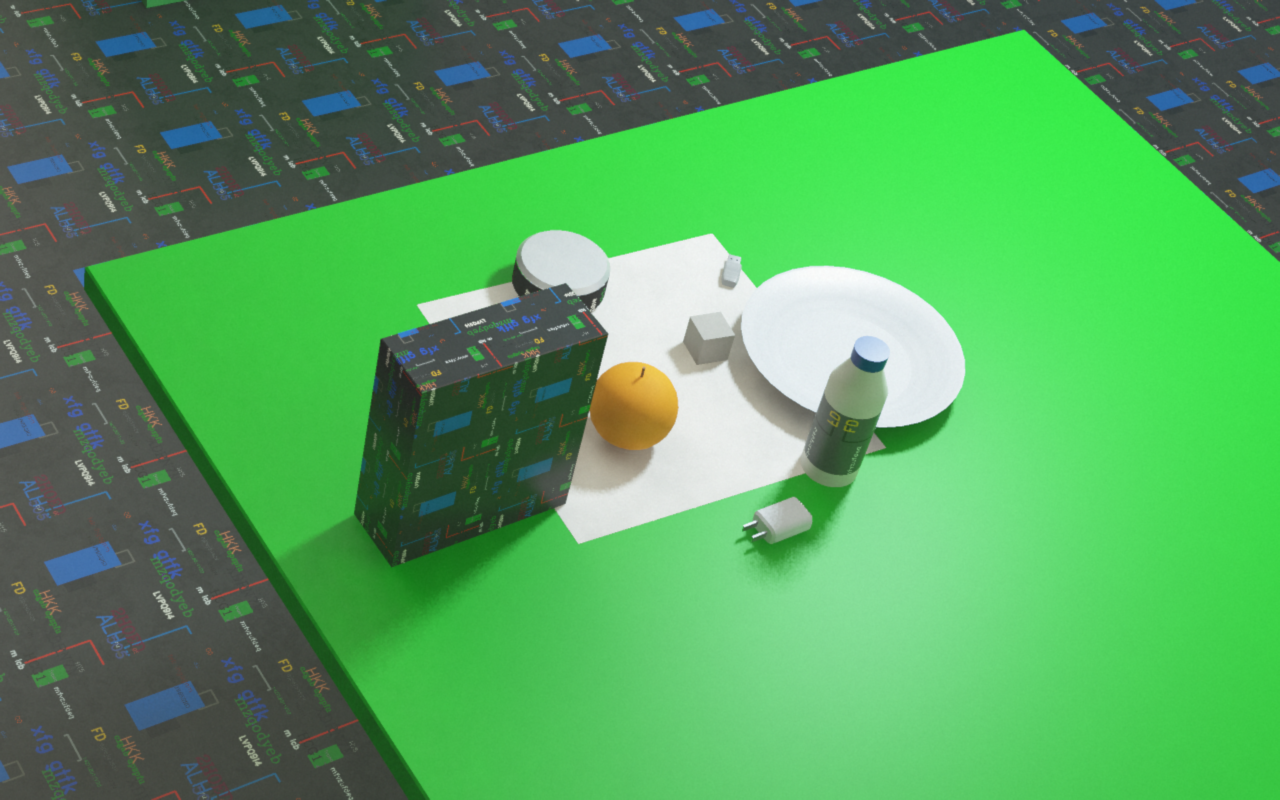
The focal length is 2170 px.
[INFO] the can at pixel (561, 265) camera depth: 1.92 meters
[INFO] the spot at pixel (157, 143)/the bottle at pixel (847, 415) closer to camera: the bottle at pixel (847, 415)
[INFO] more distant: the block at pixel (708, 338) or the spot at pixel (622, 95): the spot at pixel (622, 95)
